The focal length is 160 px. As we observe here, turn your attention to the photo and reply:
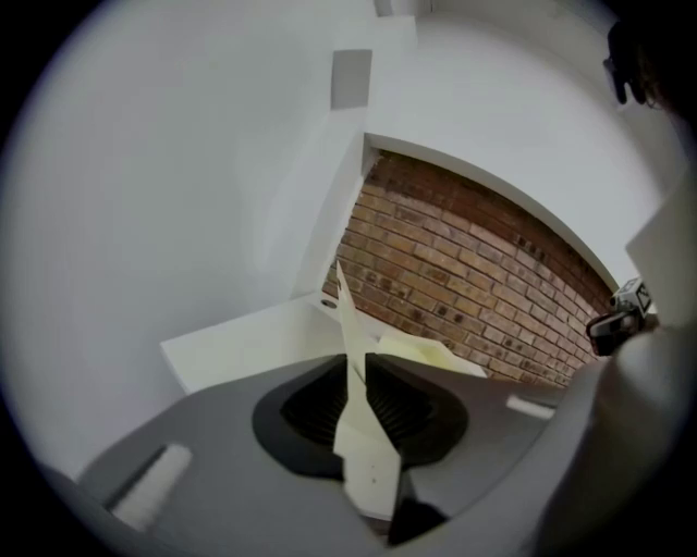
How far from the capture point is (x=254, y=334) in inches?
12.13

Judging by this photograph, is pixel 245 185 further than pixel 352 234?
No

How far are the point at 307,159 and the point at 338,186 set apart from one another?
146 millimetres

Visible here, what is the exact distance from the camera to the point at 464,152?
1.339ft

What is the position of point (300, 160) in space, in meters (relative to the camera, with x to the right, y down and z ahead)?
(-0.171, -0.393, 0.474)

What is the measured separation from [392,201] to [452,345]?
658mm

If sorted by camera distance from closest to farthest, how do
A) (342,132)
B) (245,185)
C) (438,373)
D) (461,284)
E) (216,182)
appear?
(438,373), (216,182), (245,185), (342,132), (461,284)

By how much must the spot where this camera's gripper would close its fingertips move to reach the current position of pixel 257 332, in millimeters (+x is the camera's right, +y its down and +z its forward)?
(-211, 70, 210)

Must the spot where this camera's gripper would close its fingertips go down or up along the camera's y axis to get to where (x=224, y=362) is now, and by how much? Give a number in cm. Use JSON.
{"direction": "down", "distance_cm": 9.0}

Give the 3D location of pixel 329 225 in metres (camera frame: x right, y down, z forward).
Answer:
(-0.079, -0.189, 0.596)

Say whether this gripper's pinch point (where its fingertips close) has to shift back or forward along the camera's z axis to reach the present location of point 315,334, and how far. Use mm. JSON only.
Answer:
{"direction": "forward", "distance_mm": 301}

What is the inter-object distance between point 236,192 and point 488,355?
1083 mm

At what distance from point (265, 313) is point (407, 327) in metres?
0.541

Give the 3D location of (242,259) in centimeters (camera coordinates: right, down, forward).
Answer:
(-33.3, -5.1, 44.9)

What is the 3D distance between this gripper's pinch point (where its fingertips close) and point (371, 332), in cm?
47.6

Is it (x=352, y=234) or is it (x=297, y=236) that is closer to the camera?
(x=297, y=236)

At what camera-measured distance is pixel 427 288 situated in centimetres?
62.0

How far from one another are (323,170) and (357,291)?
48.2 cm

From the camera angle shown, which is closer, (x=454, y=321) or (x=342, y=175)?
(x=342, y=175)

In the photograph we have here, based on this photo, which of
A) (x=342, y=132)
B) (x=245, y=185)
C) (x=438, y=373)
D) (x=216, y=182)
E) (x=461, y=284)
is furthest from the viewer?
(x=461, y=284)

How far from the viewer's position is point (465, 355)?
58.5 centimetres

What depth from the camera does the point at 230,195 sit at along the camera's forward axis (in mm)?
327

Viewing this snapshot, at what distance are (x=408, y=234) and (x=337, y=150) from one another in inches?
16.16

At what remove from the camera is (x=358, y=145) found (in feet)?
1.683

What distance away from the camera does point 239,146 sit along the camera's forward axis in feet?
0.917

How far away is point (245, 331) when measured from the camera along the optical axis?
303 mm

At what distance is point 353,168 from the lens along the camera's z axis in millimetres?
558
